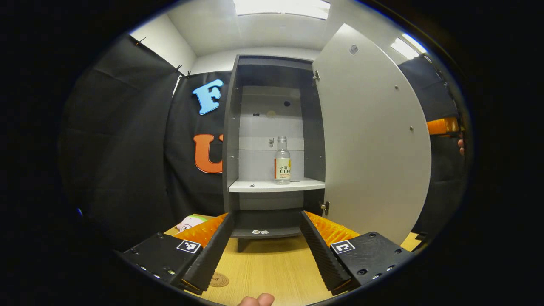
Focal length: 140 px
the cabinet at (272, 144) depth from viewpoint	69.0 centimeters.
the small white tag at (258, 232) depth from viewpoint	40.6 centimeters.
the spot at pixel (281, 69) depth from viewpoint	48.9 centimeters.
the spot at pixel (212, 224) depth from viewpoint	11.1 centimeters.
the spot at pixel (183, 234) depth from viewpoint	7.9 centimeters.
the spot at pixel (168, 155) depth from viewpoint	75.1 centimeters.
